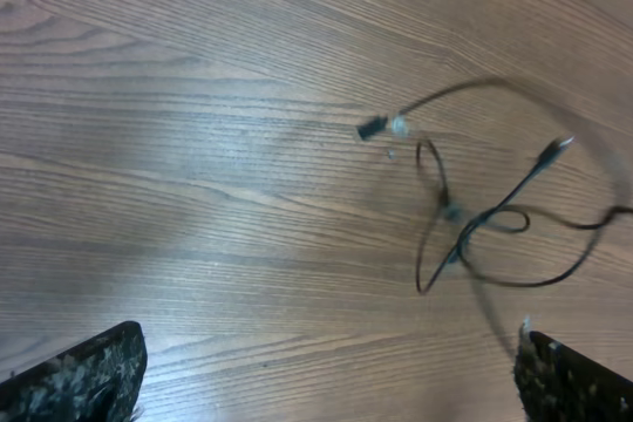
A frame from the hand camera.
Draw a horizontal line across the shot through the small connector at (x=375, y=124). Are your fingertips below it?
Yes.

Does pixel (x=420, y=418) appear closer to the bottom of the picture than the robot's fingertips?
Yes.

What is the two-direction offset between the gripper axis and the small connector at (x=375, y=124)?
It's 4.7 cm right and 3.7 cm down.

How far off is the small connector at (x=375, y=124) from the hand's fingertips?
39.7 cm from the fingertips.

